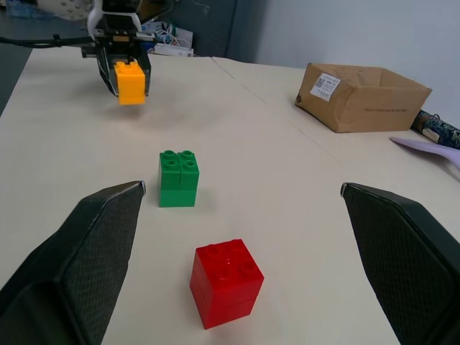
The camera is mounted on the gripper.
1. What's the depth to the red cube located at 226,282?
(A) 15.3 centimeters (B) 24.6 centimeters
(A) 15.3 centimeters
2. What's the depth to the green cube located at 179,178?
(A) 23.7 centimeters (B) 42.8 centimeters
(A) 23.7 centimeters
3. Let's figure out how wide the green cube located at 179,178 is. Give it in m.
0.031 meters
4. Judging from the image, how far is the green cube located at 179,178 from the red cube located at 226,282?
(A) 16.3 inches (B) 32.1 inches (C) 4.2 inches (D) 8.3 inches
(C) 4.2 inches
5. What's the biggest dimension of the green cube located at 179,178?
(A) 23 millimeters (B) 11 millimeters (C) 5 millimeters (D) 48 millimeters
(D) 48 millimeters
